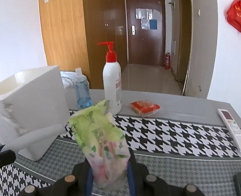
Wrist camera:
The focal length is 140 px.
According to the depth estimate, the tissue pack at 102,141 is 0.3 ft from the camera.
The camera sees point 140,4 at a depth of 9.8 ft.
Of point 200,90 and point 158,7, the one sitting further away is point 158,7.
